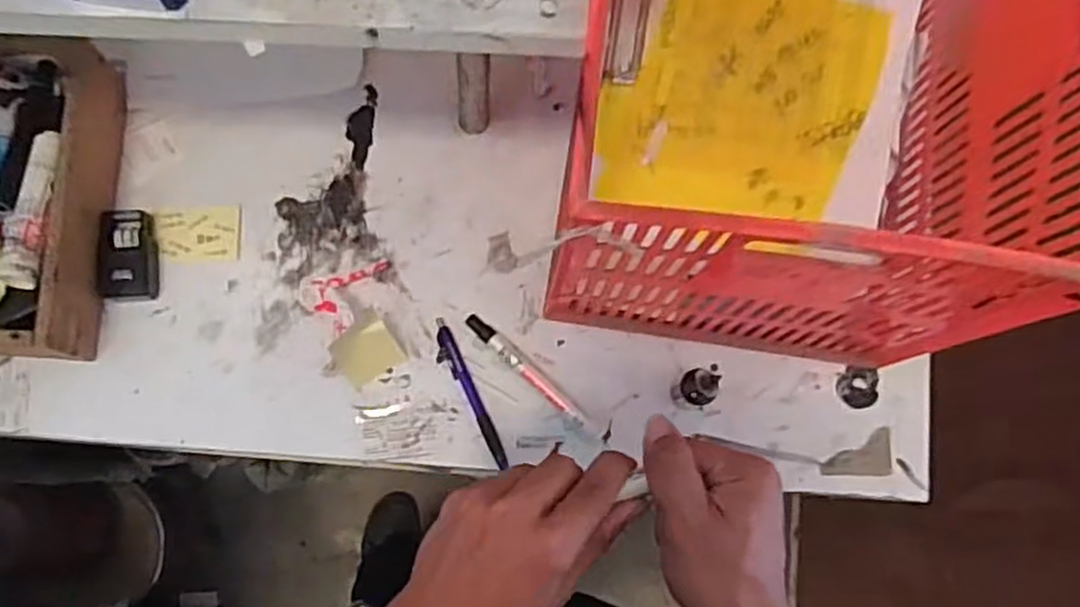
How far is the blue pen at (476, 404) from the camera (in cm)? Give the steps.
Edge pixels: (436, 321), (503, 471)
Real size across the line of sight ≈ 13.5 cm
Apparent size = √((503 − 436)² + (471 − 321)²) = 164 px
Focal length ≈ 740 px
Depth = focal length × real size ÷ apparent size = 740 × 13.5 ÷ 164 = 60.9 cm
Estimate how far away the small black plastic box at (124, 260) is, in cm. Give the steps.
Edge pixels: (128, 209), (128, 301)
Real size across the line of sight ≈ 7.7 cm
Apparent size = 301 − 209 = 92 px
Depth = focal length × real size ÷ apparent size = 740 × 7.7 ÷ 92 = 61.9 cm
